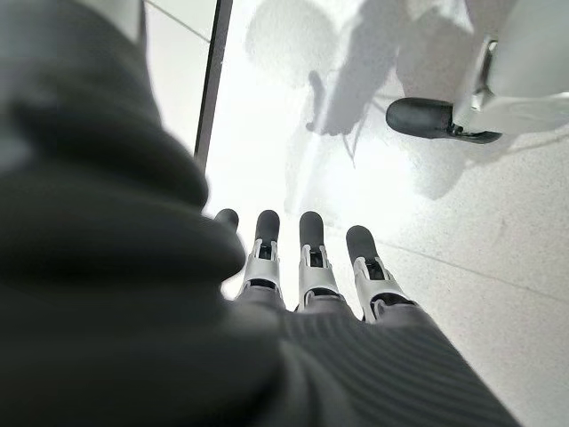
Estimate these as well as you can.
For this image, determine the depth of the point at [512, 143]. 0.439 metres
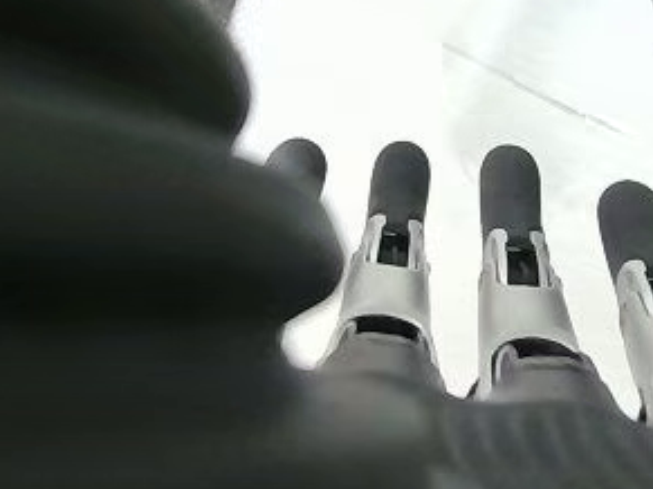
For this image, determine the depth of the point at [544, 48]. 0.524 metres
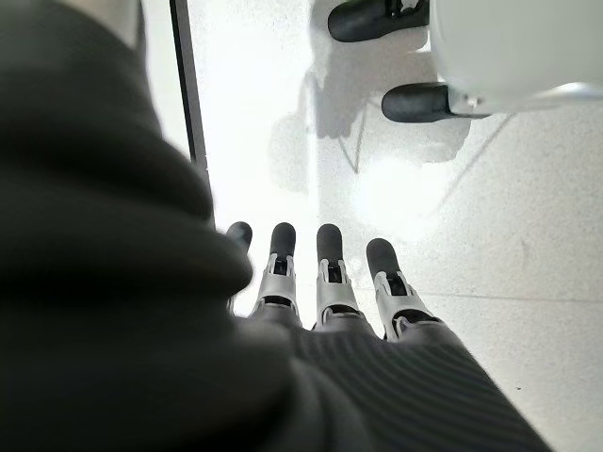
For this image, determine the depth of the point at [353, 26]. 0.459 metres
